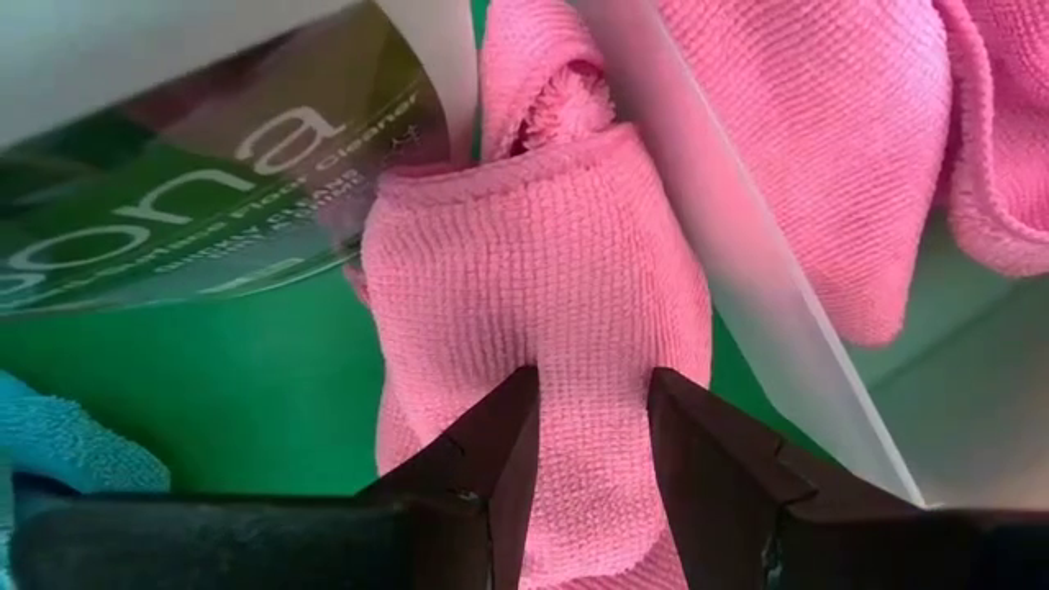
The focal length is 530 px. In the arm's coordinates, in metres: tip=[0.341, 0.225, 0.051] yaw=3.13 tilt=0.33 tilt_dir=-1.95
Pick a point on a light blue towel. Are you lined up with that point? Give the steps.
Light blue towel: at (68, 458)
Where the gripper would land: (578, 392)
Gap right in the picture ≈ -0.124 m
Gap up in the picture ≈ -0.021 m
Picture right, in the arm's axes = (cos(yaw), sin(yaw)) = (cos(3.13), sin(3.13)) = (-1.000, 0.012)
Picture up, in the arm's axes = (-sin(yaw), cos(yaw)) = (-0.012, -1.000)
Move = gap right × picture right + gap up × picture up = -0.124 × (-1.000, 0.012) + (-0.021) × (-0.012, -1.000) = (0.124, 0.020) m
Target = tip + move = (0.341, 0.225) + (0.124, 0.020) = (0.465, 0.245) m
Length of the move = √(0.124² + 0.020²) = 0.126 m
Lined up (within 0.02 m)? 0.126 ≥ 0.02, so no
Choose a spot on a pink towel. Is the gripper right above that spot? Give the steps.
Pink towel: at (530, 263)
Where the gripper would land: (578, 392)
Gap right in the picture ≈ -0.010 m
Gap up in the picture ≈ 0.026 m
Picture right, in the arm's axes = (cos(yaw), sin(yaw)) = (cos(3.13), sin(3.13)) = (-1.000, 0.012)
Picture up, in the arm's axes = (-sin(yaw), cos(yaw)) = (-0.012, -1.000)
Move = gap right × picture right + gap up × picture up = -0.010 × (-1.000, 0.012) + 0.026 × (-0.012, -1.000) = (0.010, -0.026) m
Target = tip + move = (0.341, 0.225) + (0.010, -0.026) = (0.351, 0.199) m
Length of the move = √(0.010² + (-0.026)²) = 0.028 m
Lined up (within 0.02 m)? 0.028 ≥ 0.02, so no
